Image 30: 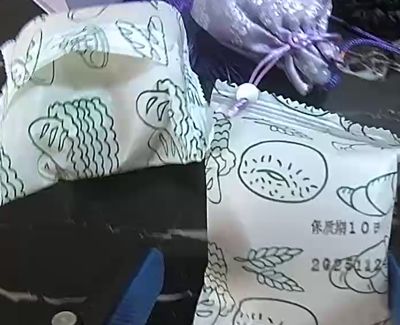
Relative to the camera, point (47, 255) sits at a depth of 169 millimetres.
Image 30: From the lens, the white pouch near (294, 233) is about 106 millimetres away.
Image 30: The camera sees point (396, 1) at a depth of 184 millimetres.
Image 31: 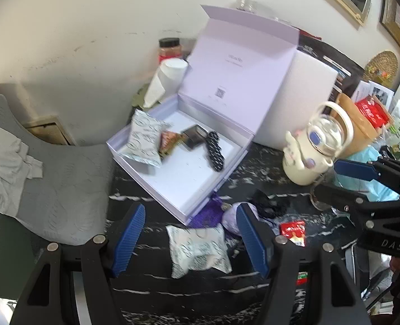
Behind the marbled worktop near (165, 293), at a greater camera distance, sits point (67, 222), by 366 millimetres.
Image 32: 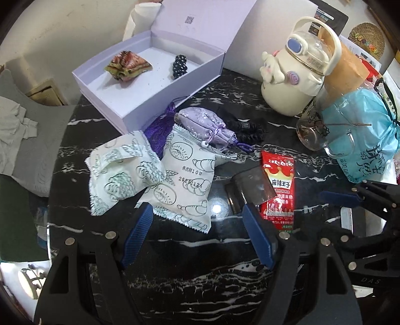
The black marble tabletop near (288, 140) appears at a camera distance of 240 millimetres.
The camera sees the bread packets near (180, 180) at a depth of 179 millimetres.
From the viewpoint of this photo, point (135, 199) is 203 millimetres away.
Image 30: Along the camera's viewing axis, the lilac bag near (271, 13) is 159 millimetres out.
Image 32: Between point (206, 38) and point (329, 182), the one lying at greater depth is point (206, 38).
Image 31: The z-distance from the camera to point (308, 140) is 311 millimetres.
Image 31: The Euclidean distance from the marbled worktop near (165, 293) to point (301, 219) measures 338 millimetres.
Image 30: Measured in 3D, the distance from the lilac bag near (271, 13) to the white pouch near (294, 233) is 109 millimetres.
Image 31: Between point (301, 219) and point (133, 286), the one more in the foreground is point (133, 286).
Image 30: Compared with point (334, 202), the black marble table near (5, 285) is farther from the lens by 62 millimetres.
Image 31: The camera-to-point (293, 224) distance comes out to 327 millimetres.
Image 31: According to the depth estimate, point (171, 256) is 315 millimetres from the camera.
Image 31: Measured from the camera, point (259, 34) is 310 millimetres away.
